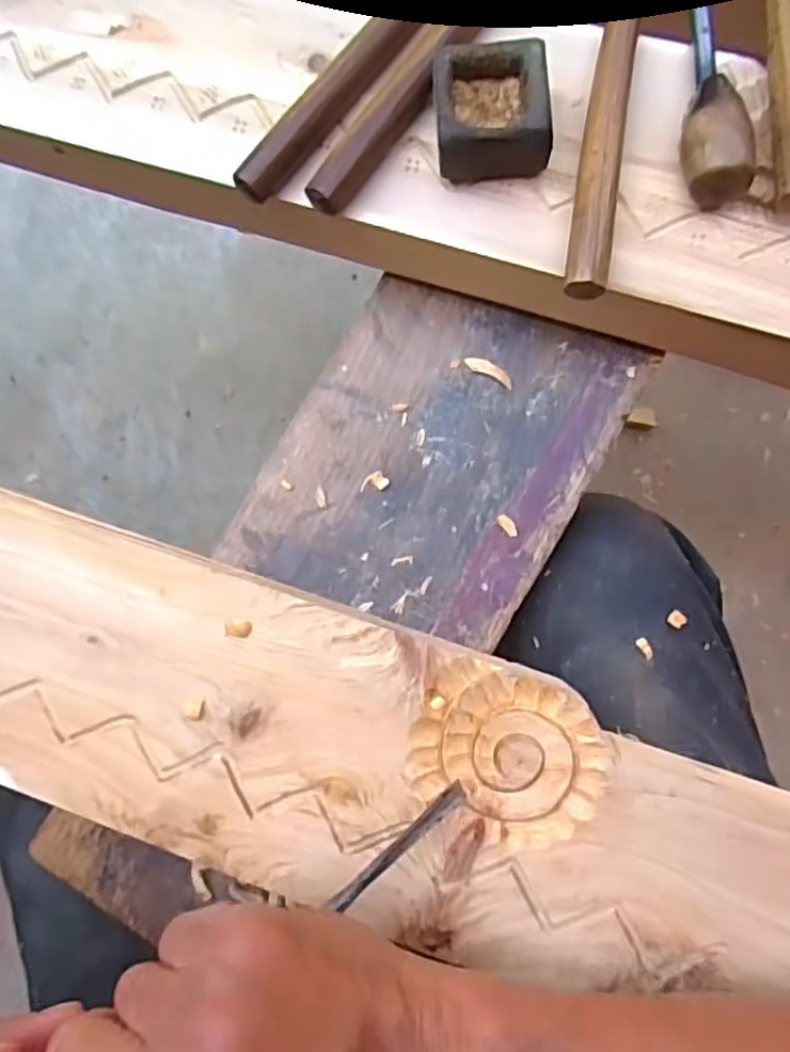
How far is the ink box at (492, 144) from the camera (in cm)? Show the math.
Edges: (495, 42), (495, 180)
Real span ≈ 6.0 cm
Span in the image = 180 − 42 = 138 px
Focal length ≈ 690 px
Depth = focal length × real span / span in the image = 690 × 6.0 / 138 = 30.0 cm
